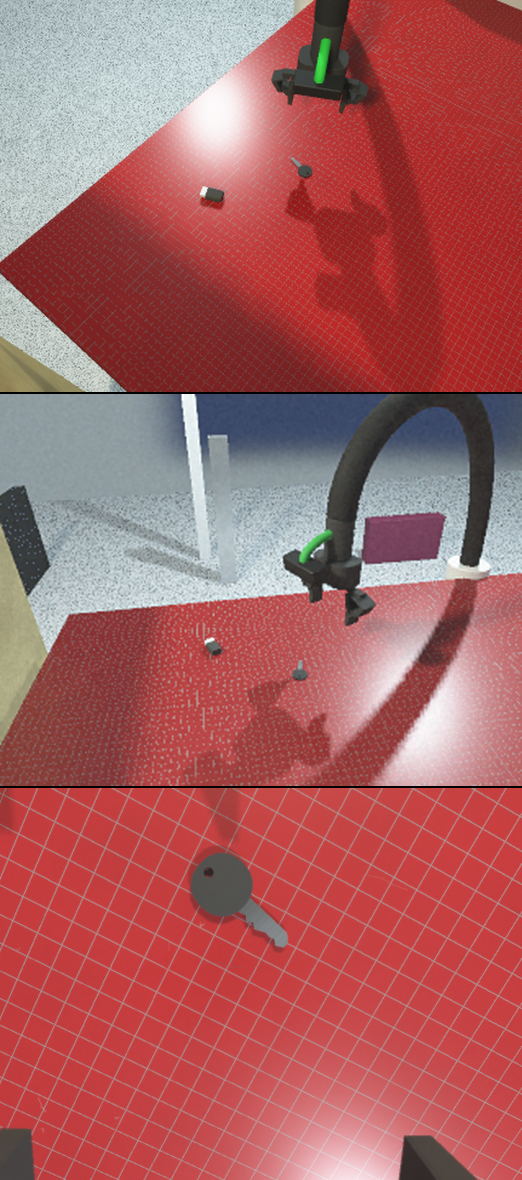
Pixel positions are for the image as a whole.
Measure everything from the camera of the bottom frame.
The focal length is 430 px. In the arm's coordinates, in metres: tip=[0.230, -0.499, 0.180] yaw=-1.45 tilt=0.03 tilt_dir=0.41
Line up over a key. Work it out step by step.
Key: at (232, 894)
Spot straight below the gripper: (224, 1039)
Offset right in the image ≈ 0.001 m
Offset up in the image ≈ 0.061 m
Image right, in the arm's axes = (cos(yaw), sin(yaw)) = (cos(-1.45), sin(-1.45)) = (0.121, -0.993)
Image up, in the arm's axes = (-sin(yaw), cos(yaw)) = (0.993, 0.121)
Move = offset right × image right + offset up × image up = 0.001 × (0.121, -0.993) + 0.061 × (0.993, 0.121) = (0.061, 0.006) m
Goal = tip + move = (0.230, -0.499) + (0.061, 0.006) = (0.291, -0.493) m
Distance to move = √(0.061² + 0.006²) = 0.061 m
Lined up already (within 0.02 m)? 0.061 ≥ 0.02, so no
